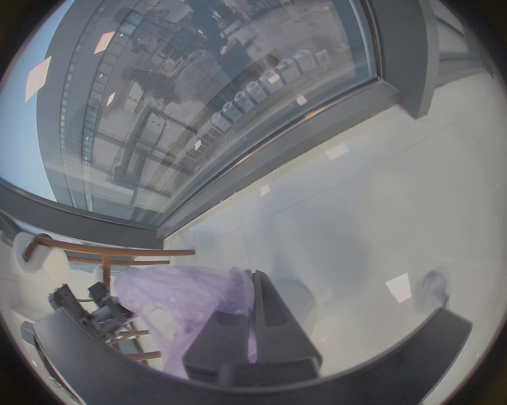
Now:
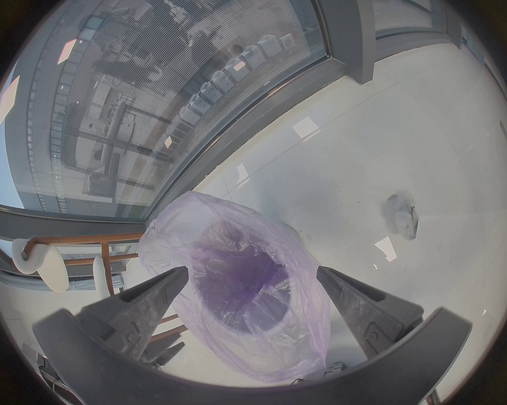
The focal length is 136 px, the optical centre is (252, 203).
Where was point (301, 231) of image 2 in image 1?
[315, 292]
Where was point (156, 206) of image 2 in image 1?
[171, 215]
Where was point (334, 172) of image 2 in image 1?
[371, 231]
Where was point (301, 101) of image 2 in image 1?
[343, 130]
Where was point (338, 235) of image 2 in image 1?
[357, 305]
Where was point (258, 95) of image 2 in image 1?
[291, 116]
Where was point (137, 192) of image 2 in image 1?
[153, 198]
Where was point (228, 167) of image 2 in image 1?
[247, 196]
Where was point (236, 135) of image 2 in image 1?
[260, 162]
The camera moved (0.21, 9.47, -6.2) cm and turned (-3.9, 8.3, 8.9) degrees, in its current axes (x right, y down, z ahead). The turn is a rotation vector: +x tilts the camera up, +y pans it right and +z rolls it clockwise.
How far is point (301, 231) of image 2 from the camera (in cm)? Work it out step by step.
Match in image 1: (315, 292)
Lens distortion: too large to triangulate
Depth by eye ≈ 38.3 cm
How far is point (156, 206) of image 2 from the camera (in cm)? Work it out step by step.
Match in image 1: (171, 215)
Lens distortion: too large to triangulate
Depth by eye ≈ 74.4 cm
